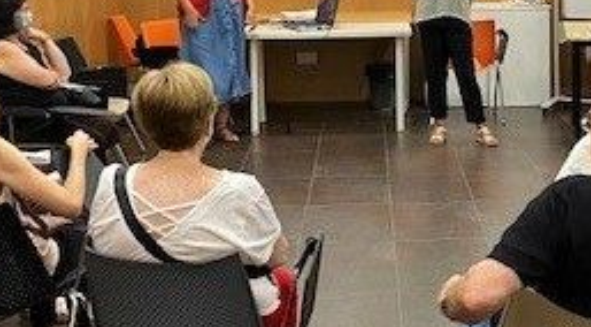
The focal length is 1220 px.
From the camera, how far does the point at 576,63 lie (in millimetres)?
7395

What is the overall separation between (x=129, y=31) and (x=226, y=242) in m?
5.88

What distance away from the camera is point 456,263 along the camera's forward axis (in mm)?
5117

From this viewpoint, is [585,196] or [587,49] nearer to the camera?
[585,196]

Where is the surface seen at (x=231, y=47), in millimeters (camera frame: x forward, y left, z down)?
(7944, 407, -746)

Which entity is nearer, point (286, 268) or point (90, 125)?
point (286, 268)

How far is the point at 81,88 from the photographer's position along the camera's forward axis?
5779 mm

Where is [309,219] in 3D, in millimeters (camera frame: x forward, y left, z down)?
(5919, -69, 271)

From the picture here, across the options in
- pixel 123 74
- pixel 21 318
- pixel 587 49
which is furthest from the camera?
pixel 587 49

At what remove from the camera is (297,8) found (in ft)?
31.0

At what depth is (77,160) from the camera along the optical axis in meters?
3.55

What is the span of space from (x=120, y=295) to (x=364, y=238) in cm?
273

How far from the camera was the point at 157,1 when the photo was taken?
31.0 ft

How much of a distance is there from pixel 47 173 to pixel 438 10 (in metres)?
4.14

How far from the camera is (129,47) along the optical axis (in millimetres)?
8436

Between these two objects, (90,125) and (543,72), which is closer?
(90,125)

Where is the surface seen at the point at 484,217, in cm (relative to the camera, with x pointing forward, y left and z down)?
(583, -91, 26)

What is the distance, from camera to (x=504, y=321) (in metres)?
2.46

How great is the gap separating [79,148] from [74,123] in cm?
210

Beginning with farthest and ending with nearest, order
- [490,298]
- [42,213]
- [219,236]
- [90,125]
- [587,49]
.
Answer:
[587,49] → [90,125] → [42,213] → [219,236] → [490,298]

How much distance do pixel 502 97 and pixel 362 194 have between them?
9.40ft

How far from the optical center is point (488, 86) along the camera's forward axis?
8902 millimetres

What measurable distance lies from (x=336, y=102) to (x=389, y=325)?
519 cm
